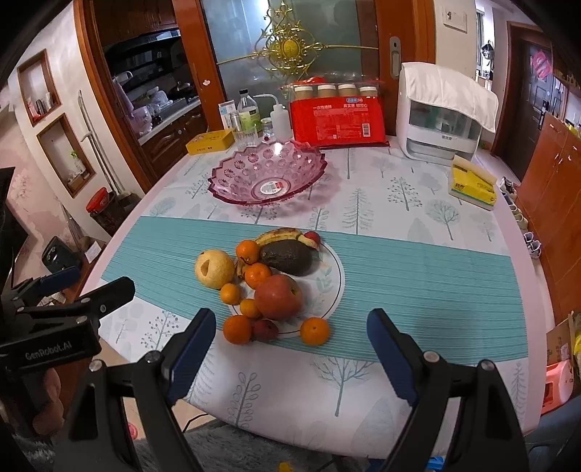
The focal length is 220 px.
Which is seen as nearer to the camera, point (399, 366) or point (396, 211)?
point (399, 366)

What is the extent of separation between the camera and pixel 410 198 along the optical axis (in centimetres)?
45.3

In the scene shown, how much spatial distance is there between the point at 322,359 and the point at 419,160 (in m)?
0.605

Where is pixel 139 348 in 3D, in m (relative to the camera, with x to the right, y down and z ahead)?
(-0.284, 0.185, 0.313)

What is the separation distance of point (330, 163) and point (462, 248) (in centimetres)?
40.1

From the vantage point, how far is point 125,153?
103.5 cm

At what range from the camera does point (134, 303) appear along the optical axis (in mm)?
374

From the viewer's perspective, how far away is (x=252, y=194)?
52.5 centimetres

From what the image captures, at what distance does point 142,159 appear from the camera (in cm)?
114.1

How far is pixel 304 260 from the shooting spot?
344 mm

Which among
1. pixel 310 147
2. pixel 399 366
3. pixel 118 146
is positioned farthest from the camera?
pixel 118 146

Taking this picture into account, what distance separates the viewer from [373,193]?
18.79 inches

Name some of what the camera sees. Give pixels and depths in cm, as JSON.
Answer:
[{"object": "loose oranges", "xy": [315, 330], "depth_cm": 27.9}, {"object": "white plate", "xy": [332, 286], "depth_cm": 35.2}, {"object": "table", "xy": [453, 290], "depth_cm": 30.7}]

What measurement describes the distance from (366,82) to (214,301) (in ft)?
2.349

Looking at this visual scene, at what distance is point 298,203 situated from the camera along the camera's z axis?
0.484 meters

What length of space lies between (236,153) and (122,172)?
1.290m

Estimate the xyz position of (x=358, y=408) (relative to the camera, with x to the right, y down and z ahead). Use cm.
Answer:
(8.9, 21.1, 23.1)

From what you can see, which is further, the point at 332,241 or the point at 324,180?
the point at 324,180
